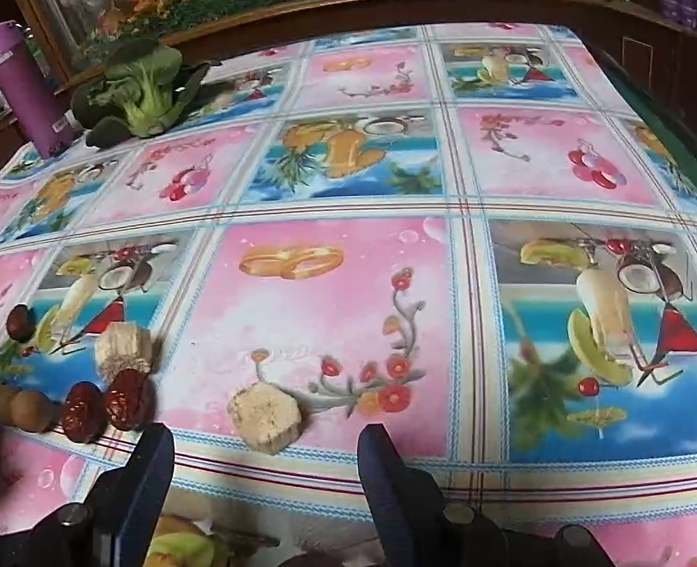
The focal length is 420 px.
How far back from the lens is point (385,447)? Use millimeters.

Point (385,447) sits about 99mm away.

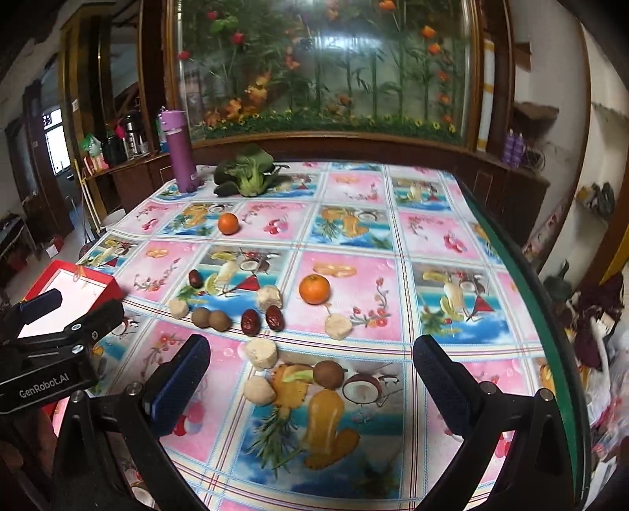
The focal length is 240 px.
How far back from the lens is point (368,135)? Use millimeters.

Point (368,135) sits about 1118mm away.

